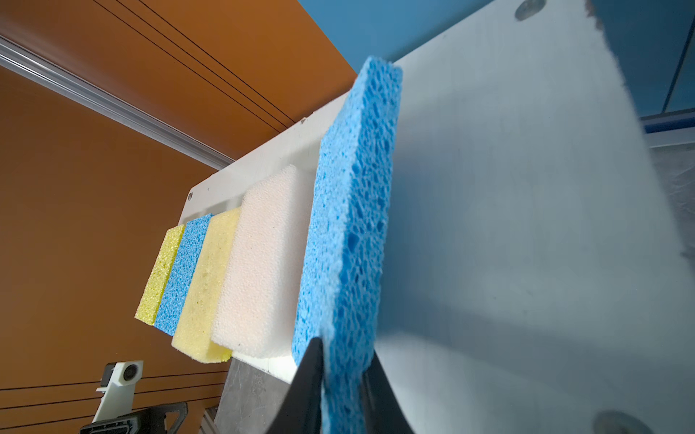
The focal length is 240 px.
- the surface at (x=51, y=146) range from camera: 56.2 cm
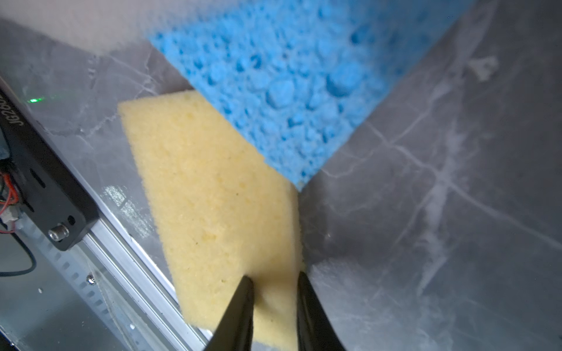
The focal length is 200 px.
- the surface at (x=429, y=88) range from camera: 6.3 cm
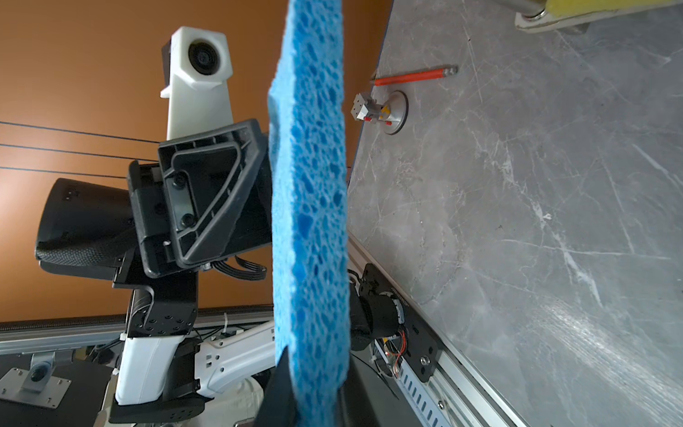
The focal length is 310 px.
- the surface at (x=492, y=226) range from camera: 39.7 cm
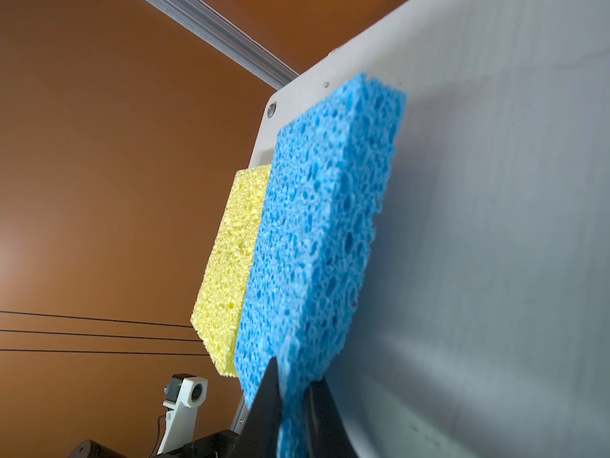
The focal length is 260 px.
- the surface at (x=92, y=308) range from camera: 53.1 cm
